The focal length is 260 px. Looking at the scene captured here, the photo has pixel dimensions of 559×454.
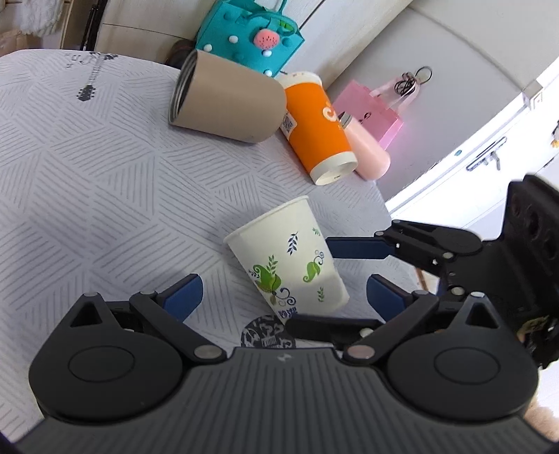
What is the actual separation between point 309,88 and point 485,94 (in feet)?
2.492

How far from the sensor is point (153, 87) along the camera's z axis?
236mm

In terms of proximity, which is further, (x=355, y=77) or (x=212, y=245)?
(x=355, y=77)

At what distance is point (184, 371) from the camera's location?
5.0 centimetres

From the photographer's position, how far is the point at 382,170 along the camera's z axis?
397mm

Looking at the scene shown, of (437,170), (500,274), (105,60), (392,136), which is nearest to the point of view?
(500,274)

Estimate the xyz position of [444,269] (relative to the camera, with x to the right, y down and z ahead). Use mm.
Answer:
(110, 36, 149)

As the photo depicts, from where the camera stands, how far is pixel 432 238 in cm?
18.1

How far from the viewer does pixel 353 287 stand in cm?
26.0

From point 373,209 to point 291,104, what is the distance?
0.202 meters

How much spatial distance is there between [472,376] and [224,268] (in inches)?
6.70

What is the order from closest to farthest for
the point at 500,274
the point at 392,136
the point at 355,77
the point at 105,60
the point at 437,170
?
the point at 500,274, the point at 105,60, the point at 437,170, the point at 392,136, the point at 355,77

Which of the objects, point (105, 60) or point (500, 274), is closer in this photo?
point (500, 274)

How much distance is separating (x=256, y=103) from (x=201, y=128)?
56mm

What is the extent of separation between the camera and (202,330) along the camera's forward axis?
0.493 feet

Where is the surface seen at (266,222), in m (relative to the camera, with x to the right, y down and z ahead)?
(-0.010, 0.004, 0.154)

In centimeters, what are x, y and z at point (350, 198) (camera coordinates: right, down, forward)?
(9.6, -2.4, 35.8)

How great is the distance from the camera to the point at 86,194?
0.144 meters

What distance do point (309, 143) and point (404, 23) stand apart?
1.093 meters

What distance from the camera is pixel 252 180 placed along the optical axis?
25.3 centimetres

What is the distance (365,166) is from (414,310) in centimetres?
34.4

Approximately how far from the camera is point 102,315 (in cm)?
6.7

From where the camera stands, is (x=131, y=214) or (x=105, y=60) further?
(x=105, y=60)
